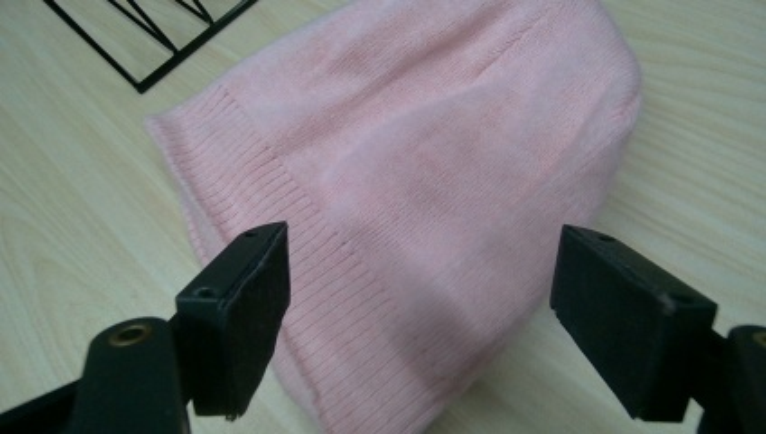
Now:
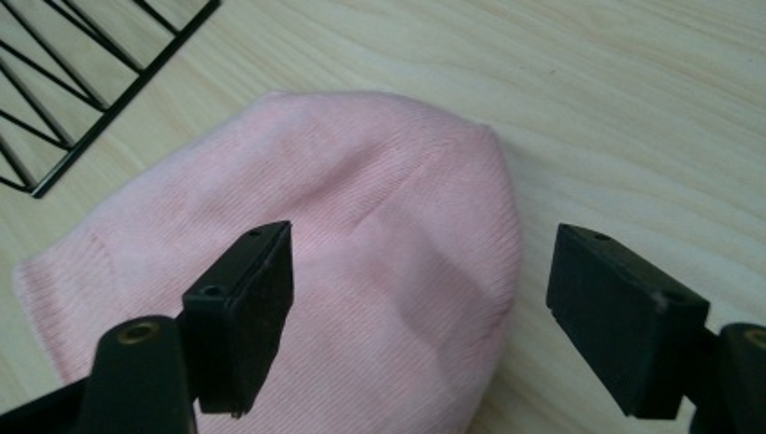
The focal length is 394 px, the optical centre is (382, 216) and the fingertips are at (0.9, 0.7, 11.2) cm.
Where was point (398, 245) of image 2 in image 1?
[516, 86]
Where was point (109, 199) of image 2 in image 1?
[244, 59]
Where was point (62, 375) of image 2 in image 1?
[196, 197]
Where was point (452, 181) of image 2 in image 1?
[570, 28]
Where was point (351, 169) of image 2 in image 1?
[481, 22]
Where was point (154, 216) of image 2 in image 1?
[293, 67]
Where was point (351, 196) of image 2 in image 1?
[477, 47]
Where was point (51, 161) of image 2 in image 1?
[154, 64]
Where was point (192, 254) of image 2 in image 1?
[327, 100]
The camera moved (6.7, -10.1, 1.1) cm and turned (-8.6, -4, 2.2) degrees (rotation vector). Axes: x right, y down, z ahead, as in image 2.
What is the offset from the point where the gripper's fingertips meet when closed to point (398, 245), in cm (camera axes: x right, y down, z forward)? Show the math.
In image 1: (516, 86)
Lens distortion: small
With the camera's turn undone = (516, 86) rotated by (8.6, 4, -2.2) degrees = (551, 5)
Shift in y = 5 - 245 = -240 px
Pixels from centre = 5 - 216 = -211 px
Depth = (focal length · move down - pixels from centre · move ahead) / shift = (394 · (-10.1) - (-211) · 1.1) / (-240) = (-3979.4 - (-232.1)) / (-240) = -3747.3 / (-240) = 15.6 cm
Right of the camera = (x - centre x) · depth / focal length = (398 - 382) · 15.6 / 394 = 0.6 cm
Down from the camera = (y - centre y) · depth / focal length = (245 - 216) · 15.6 / 394 = 1.1 cm
Offset = (right, down, depth) - fingertips = (0.6, 1.1, 15.6) - (0.9, 0.7, 11.2) = (-0.3, 0.4, 4.4) cm
Between the fingers? no
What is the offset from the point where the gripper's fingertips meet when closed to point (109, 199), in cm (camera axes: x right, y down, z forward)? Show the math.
In image 1: (244, 59)
Lens distortion: small
With the camera's turn undone = (244, 59) rotated by (8.6, 4, -2.2) degrees = (258, -4)
Shift in y = -4 - 199 = -203 px
Pixels from centre = -4 - 216 = -220 px
Depth = (focal length · move down - pixels from centre · move ahead) / shift = (394 · (-10.1) - (-220) · 1.1) / (-203) = (-3979.4 - (-242)) / (-203) = -3737.4 / (-203) = 18.4 cm
Right of the camera ≈ -12.9 cm
Down from the camera ≈ -0.8 cm
Offset = (right, down, depth) - fingertips = (-12.9, -0.8, 18.4) - (0.9, 0.7, 11.2) = (-13.8, -1.5, 7.2) cm
Between the fingers? no
